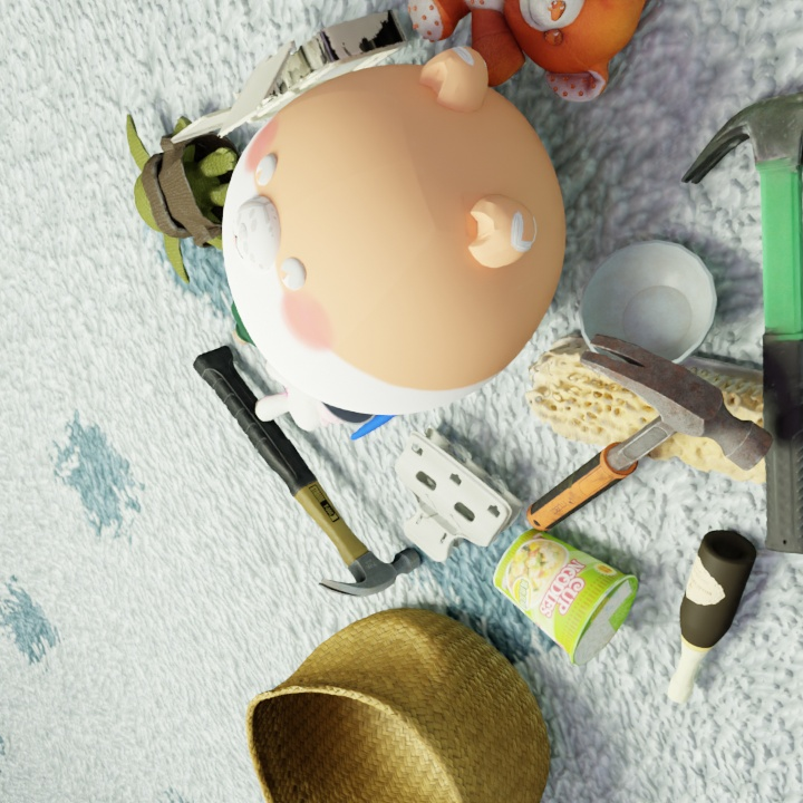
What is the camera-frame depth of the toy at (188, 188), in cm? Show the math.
Opposite edges: (128, 115), (188, 281)
True size parallel to the image plane ≈ 18.1 cm
Size in pixels = √((188 − 128)² + (281 − 115)²) = 177 px
Focal length ≈ 1020 px
Distance from the camera = focal length × true size ÷ size in pixels = 1020 × 18.1 ÷ 177 = 104.3 cm
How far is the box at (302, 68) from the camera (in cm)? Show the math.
Opposite edges: (170, 139), (402, 31)
True size parallel to the image plane ≈ 21.3 cm
Size in pixels = √((402 − 170)² + (139 − 31)²) = 256 px
Distance from the camera = focal length × true size ÷ size in pixels = 1020 × 21.3 ÷ 256 = 84.9 cm
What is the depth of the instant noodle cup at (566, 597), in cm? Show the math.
Opposite edges: (513, 541), (616, 630)
True size parallel to the image plane ≈ 12.8 cm
Size in pixels = √((616 − 513)² + (630 − 541)²) = 136 px
Distance from the camera = focal length × true size ÷ size in pixels = 1020 × 12.8 ÷ 136 = 96.0 cm
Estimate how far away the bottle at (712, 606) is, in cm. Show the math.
Opposite edges: (734, 531), (674, 702)
True size parallel to the image plane ≈ 16.0 cm
Size in pixels = √((734 − 674)² + (702 − 531)²) = 181 px
Distance from the camera = focal length × true size ÷ size in pixels = 1020 × 16.0 ÷ 181 = 90.2 cm
